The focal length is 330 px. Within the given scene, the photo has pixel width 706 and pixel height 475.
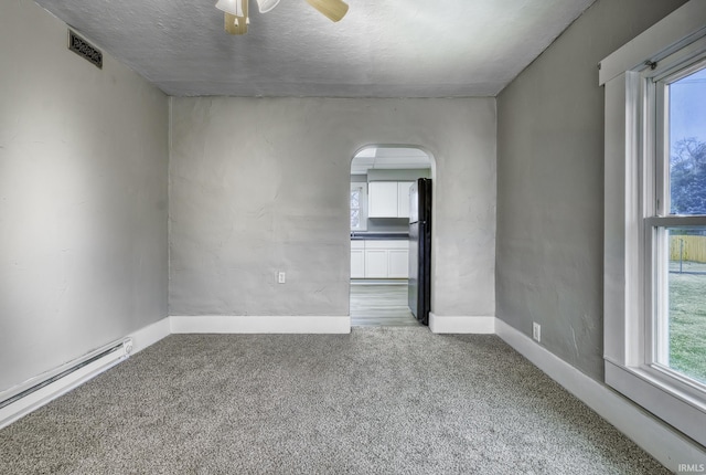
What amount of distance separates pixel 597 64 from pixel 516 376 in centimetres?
189

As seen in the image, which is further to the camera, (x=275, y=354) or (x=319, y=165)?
(x=319, y=165)

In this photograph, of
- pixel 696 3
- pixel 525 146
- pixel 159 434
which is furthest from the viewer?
pixel 525 146

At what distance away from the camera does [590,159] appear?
1809 millimetres

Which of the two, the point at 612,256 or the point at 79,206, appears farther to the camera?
the point at 79,206

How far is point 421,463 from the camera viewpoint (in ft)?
4.39

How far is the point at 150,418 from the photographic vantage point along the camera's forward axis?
1.68m

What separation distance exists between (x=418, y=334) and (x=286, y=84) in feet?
8.30

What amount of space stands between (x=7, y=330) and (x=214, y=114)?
2234 millimetres

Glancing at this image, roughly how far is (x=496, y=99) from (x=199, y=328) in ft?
11.6

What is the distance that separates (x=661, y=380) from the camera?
4.62 feet

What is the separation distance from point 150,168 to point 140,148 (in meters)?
0.19

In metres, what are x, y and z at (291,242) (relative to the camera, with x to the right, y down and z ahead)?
(-0.59, 0.05, 3.18)

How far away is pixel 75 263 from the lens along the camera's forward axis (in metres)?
2.08

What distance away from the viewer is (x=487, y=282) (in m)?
3.16

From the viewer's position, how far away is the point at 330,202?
3178 mm

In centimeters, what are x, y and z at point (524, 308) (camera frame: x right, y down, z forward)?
(134, 55, 257)

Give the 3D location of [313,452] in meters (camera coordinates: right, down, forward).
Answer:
(-0.17, 0.91, 1.40)

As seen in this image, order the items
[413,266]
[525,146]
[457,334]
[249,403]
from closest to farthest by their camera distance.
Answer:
[249,403] < [525,146] < [457,334] < [413,266]

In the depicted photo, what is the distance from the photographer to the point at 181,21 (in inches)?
77.6

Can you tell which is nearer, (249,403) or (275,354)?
(249,403)

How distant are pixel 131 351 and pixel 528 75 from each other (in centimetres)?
370

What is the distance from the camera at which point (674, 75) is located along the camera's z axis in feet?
4.65
